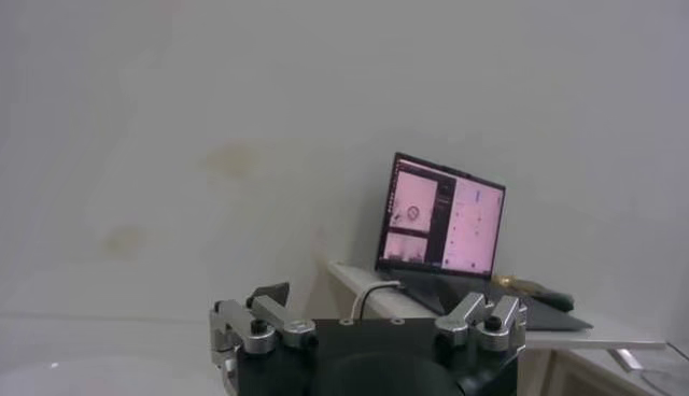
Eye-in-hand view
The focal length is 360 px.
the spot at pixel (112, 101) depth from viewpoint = 59.0 cm
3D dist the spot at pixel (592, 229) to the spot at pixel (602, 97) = 42.4 cm
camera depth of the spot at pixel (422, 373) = 12.9 cm
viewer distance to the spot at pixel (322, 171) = 75.8 cm
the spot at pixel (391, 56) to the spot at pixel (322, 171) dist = 30.7 cm
